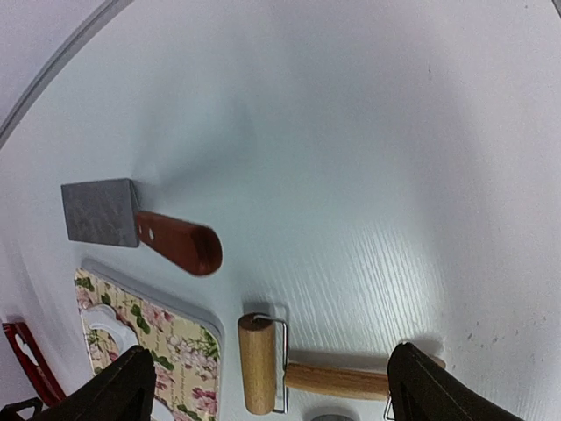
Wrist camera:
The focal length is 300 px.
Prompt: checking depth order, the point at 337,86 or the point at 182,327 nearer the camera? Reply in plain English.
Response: Of the point at 337,86 and the point at 182,327, the lower depth value goes to the point at 337,86.

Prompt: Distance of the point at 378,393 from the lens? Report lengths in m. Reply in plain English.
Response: The depth of the point at 378,393 is 0.203 m.

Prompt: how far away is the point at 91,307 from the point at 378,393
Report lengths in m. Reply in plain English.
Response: Between the point at 378,393 and the point at 91,307, the distance is 0.341 m.

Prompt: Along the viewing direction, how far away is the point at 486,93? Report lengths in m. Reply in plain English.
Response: Relative to the camera, the point at 486,93 sits at a depth of 0.164 m.

